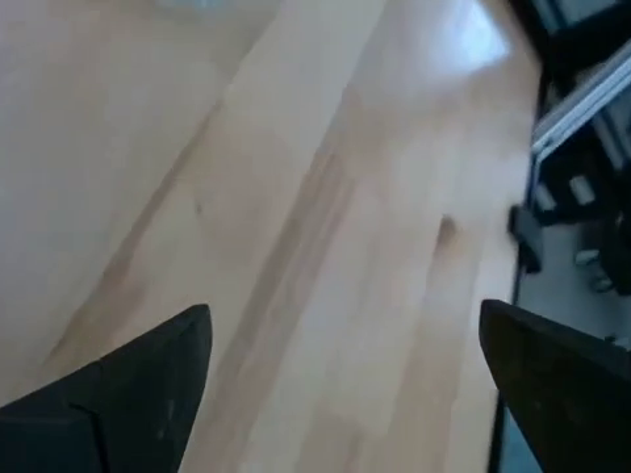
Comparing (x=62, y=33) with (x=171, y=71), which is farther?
(x=171, y=71)

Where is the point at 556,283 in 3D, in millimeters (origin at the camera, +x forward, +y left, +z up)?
(2551, -1431, -278)

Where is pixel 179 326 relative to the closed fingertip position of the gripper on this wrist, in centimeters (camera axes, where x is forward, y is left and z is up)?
(-2.0, 3.6, 0.1)

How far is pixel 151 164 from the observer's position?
13.5cm

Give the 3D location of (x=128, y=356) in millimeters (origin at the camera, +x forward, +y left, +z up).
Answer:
(74, 33, -21)

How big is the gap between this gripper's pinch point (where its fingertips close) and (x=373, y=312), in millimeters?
90

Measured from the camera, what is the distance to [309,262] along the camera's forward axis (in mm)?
174

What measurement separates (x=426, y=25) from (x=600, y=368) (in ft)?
0.839

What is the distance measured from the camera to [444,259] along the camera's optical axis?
24.3 cm

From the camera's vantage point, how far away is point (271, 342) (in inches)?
6.10

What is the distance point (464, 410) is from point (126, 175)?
0.209 metres

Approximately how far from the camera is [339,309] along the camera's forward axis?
181 mm

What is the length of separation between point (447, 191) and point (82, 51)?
200 millimetres

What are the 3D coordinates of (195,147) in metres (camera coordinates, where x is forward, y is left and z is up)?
(0.146, 0.042, 0.031)

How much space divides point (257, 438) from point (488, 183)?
0.230m

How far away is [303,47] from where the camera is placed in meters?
0.191

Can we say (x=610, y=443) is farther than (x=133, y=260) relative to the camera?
No

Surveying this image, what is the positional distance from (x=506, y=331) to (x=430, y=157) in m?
0.171

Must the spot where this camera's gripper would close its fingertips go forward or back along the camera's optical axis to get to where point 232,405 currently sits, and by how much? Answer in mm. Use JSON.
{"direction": "forward", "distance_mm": 31}

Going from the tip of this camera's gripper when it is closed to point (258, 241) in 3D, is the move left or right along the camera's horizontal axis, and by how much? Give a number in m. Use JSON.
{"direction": "left", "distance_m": 0.028}

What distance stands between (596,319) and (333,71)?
131.03 inches

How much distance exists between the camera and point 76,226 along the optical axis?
11.7 centimetres

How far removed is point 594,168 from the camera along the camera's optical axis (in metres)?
0.486

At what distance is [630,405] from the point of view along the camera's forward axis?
0.064 m

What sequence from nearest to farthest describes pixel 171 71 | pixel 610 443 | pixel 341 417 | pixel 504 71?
pixel 610 443 < pixel 171 71 < pixel 341 417 < pixel 504 71

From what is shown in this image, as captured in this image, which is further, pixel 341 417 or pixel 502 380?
pixel 341 417

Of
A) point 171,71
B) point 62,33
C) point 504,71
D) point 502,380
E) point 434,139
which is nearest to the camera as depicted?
point 502,380
